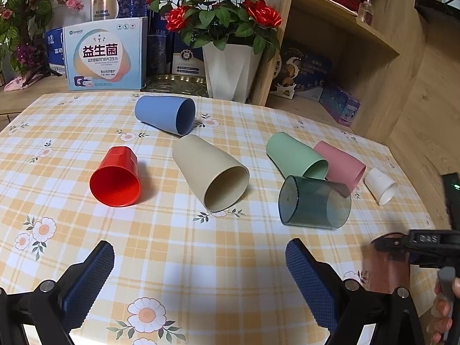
The real-world width of the blue cup at pixel 172,114 is close to 63 mm.
The depth at the green cup at pixel 293,156 is 306 mm.
Between the blue cup at pixel 172,114 and the rose pot at pixel 231,69, the lens is nearest to the blue cup.
